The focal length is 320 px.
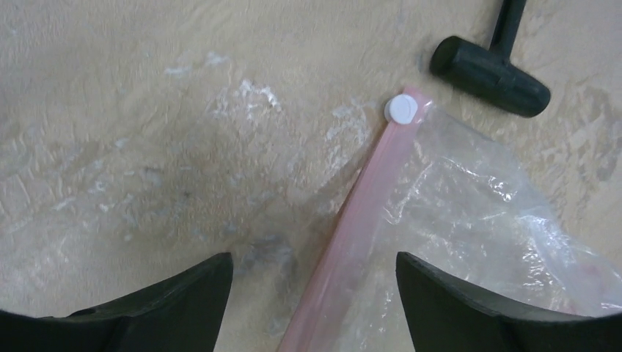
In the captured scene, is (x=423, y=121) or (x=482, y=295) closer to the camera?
(x=482, y=295)

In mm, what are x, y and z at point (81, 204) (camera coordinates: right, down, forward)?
(-98, 10, 131)

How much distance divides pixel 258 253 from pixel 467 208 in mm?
132

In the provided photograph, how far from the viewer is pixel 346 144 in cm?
16.8

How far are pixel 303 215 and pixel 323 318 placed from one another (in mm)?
59

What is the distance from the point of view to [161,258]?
0.471ft

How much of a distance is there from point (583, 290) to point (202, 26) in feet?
1.059

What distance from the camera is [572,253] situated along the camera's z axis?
239mm

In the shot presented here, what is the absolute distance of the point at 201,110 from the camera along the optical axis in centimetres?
14.2

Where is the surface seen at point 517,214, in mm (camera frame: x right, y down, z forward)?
(137, 23, 215)

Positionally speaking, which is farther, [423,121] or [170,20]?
[423,121]

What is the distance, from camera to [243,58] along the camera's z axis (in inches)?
5.74

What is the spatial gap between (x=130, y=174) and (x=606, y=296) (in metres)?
0.356

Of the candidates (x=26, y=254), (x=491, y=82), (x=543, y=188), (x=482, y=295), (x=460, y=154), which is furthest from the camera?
(x=543, y=188)

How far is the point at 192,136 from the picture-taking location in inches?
5.60

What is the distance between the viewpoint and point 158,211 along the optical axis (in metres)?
0.141

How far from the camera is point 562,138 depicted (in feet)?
0.729

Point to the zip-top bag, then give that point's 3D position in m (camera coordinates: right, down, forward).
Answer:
(477, 221), at (0.104, 0.026, 0.203)
